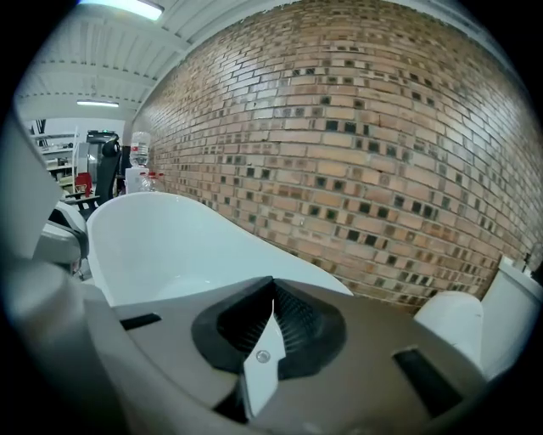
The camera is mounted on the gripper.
distance camera pixel <304, 234>
(Unit: cm) Answer in JSON.
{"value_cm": 56.2}
distance camera pixel <217, 164>
(Unit: cm) Answer in JSON.
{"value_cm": 72.5}
distance camera pixel <303, 121>
(Unit: cm) Answer in JSON.
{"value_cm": 46.7}
distance camera pixel <312, 106>
(Unit: cm) Answer in JSON.
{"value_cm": 43.5}
distance camera pixel <257, 260>
(Unit: cm) Answer in JSON.
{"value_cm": 62.0}
distance camera pixel <377, 244>
(Unit: cm) Answer in JSON.
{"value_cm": 42.7}
